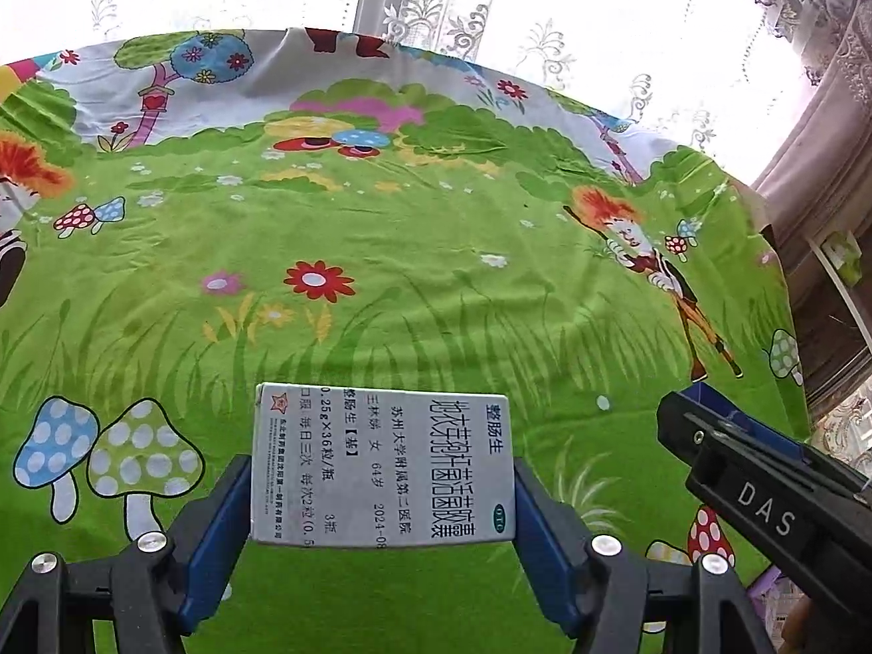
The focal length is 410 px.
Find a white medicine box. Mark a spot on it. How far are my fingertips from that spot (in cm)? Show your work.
Where the fingertips would meet: at (376, 459), depth ≈ 13.1 cm
White medicine box: at (384, 463), depth ≈ 9.6 cm
Ahead = object depth - fingertip depth = 9.6 - 13.1 = -3.5 cm
Right of the fingertips ≈ 0.2 cm
Down from the fingertips ≈ -0.8 cm
Total distance = √(ahead² + right² + down²) = √((-3.5)² + 0.2² + (-0.8)²) = 3.6 cm
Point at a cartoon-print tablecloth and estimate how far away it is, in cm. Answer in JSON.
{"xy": [384, 239], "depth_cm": 27.4}
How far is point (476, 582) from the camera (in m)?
0.159
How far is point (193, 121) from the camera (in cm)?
33.9
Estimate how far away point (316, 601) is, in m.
0.144
